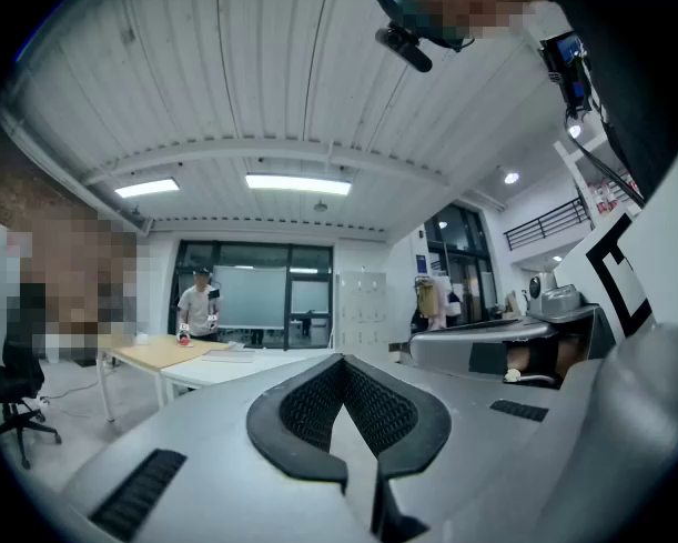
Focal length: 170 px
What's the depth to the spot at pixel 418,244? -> around 4.07 m
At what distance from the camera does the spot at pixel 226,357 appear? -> around 1.05 m
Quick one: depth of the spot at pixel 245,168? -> around 1.86 m
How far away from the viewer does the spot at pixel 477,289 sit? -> around 4.66 m
